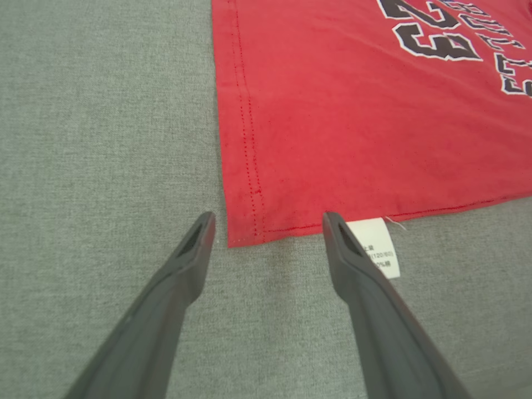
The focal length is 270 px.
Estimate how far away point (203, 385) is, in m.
0.11
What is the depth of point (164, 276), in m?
0.08
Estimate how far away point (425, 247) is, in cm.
14.6
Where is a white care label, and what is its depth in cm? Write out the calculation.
Location: (380, 252)
Endpoints: (363, 220), (400, 273)
Apparent size = sqrt((400 - 363)**2 + (273 - 220)**2) = 65 px
Real size ~ 3.3 cm
Depth = focal length * real size / apparent size = 270 * 3.3 / 65 = 13.7 cm
